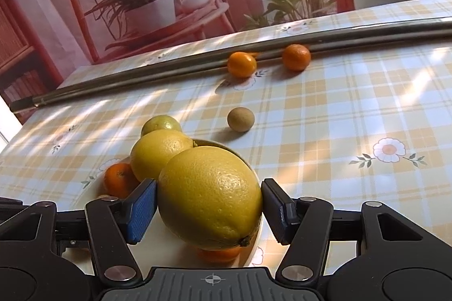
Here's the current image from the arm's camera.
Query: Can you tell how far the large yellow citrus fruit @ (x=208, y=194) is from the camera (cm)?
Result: 10.7
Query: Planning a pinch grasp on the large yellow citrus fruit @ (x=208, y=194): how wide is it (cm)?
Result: 4.1
